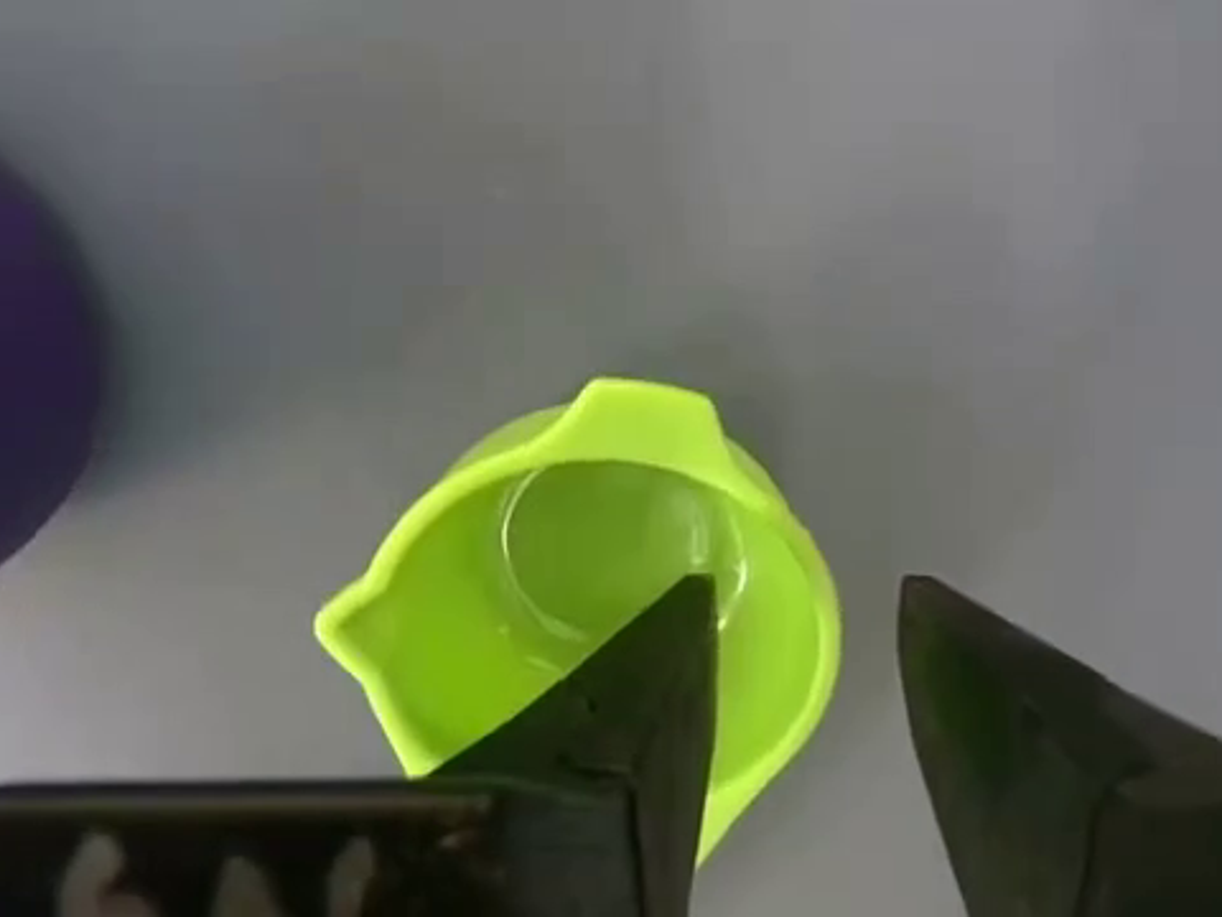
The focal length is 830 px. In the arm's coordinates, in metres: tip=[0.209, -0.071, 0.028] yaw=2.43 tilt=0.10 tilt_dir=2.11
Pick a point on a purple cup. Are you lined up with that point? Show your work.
Purple cup: pixel (6, 340)
Spot straight below the gripper: (807, 597)
Gap right in the picture: about -0.099 m
Gap up in the picture: about 0.036 m
Picture right, in the arm's axes = (cos(yaw), sin(yaw)) = (cos(2.43), sin(2.43)) = (-0.757, 0.653)
Picture up, in the arm's axes = (-sin(yaw), cos(yaw)) = (-0.653, -0.757)
Move = gap right * picture right + gap up * picture up = -0.099 * (-0.757, 0.653) + 0.036 * (-0.653, -0.757) = (0.051, -0.092) m
Target = tip + move = (0.209, -0.071) + (0.051, -0.092) = (0.260, -0.163) m
Distance to move = sqrt(0.051^2 + (-0.092)^2) = 0.105 m
Lined up (within 0.02 m)? 0.105 >= 0.02, so no
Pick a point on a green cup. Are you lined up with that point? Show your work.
Green cup: pixel (607, 497)
Spot straight below the gripper: (807, 597)
Gap right in the picture: about -0.028 m
Gap up in the picture: about 0.003 m
Picture right, in the arm's axes = (cos(yaw), sin(yaw)) = (cos(2.43), sin(2.43)) = (-0.757, 0.653)
Picture up, in the arm's axes = (-sin(yaw), cos(yaw)) = (-0.653, -0.757)
Move = gap right * picture right + gap up * picture up = -0.028 * (-0.757, 0.653) + 0.003 * (-0.653, -0.757) = (0.019, -0.021) m
Target = tip + move = (0.209, -0.071) + (0.019, -0.021) = (0.228, -0.092) m
Distance to move = sqrt(0.019^2 + (-0.021)^2) = 0.028 m
Lined up (within 0.02 m)? 0.028 >= 0.02, so no
